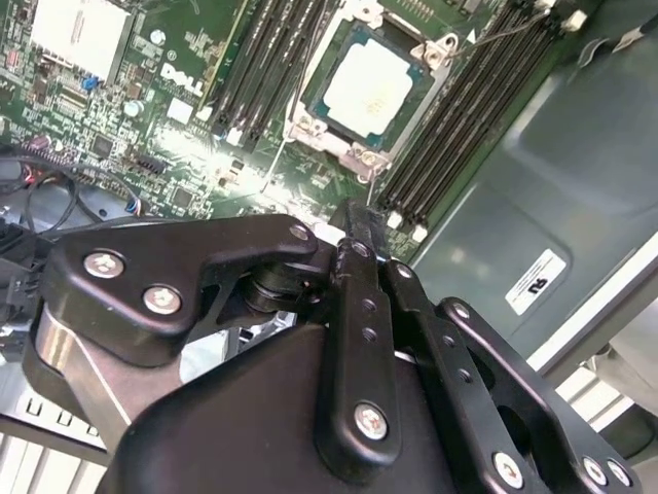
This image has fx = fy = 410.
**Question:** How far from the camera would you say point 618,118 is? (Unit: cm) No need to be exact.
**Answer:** Approximately 18 cm.

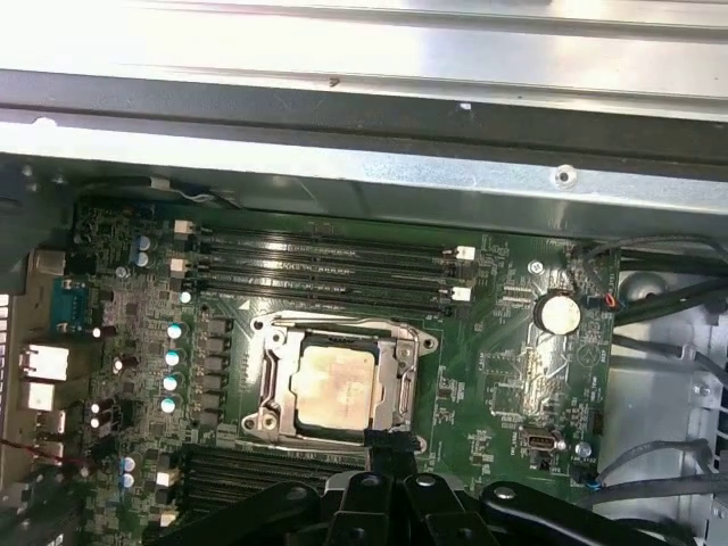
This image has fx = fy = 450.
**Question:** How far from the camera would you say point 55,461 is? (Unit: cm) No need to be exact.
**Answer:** Approximately 25 cm.

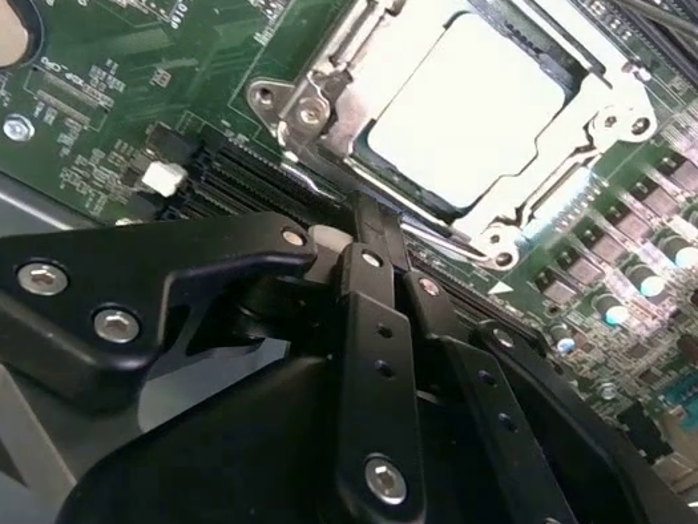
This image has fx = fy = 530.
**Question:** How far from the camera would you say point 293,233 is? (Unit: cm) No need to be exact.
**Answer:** Approximately 12 cm.

